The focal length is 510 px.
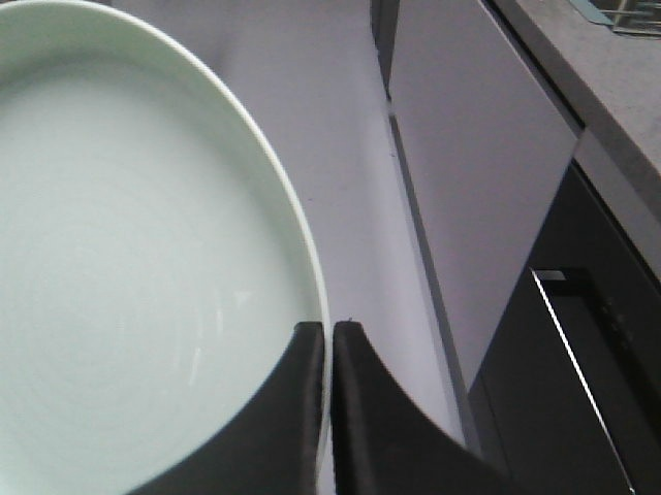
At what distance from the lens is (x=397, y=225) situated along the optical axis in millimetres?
1666

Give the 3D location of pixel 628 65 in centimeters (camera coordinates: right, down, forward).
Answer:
(41.0, -22.7, 70.5)

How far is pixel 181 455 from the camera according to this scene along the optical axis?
0.148 meters

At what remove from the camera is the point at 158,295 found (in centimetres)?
15.7

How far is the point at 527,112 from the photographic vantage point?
82.9 centimetres

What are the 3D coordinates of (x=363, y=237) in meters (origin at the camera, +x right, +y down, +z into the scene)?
(0.107, 0.023, 1.614)

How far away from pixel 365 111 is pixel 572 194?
62.09 inches

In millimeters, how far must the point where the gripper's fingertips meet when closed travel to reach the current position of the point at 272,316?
30

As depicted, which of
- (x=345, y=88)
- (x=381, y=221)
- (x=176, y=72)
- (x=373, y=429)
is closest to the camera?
(x=373, y=429)

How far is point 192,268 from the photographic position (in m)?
0.155

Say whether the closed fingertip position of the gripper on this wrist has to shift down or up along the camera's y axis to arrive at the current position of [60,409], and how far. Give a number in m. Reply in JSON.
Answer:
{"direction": "down", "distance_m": 0.025}

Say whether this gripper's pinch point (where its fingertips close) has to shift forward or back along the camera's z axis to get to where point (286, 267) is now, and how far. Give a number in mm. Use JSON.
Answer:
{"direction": "forward", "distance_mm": 23}

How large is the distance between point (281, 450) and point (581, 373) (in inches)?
25.25

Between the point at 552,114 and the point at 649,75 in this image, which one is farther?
the point at 552,114

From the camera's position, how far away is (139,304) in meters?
0.157

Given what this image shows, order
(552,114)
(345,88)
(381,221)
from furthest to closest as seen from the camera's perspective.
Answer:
(345,88)
(381,221)
(552,114)

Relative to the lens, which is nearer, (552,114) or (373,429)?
(373,429)

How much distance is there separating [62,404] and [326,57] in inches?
101.62

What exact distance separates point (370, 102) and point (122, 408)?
2201 mm

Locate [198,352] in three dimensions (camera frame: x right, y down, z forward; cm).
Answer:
(-3.9, 3.6, 15.3)

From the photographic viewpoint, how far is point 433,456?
0.067 metres

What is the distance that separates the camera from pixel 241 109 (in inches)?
4.97

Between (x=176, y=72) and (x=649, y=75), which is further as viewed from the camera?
(x=649, y=75)

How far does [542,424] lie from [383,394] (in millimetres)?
764

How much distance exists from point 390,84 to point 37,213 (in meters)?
2.075

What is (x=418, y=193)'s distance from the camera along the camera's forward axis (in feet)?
5.262

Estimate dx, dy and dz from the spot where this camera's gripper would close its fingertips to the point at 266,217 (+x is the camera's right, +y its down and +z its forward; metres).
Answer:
(-0.018, -0.034, 0.025)
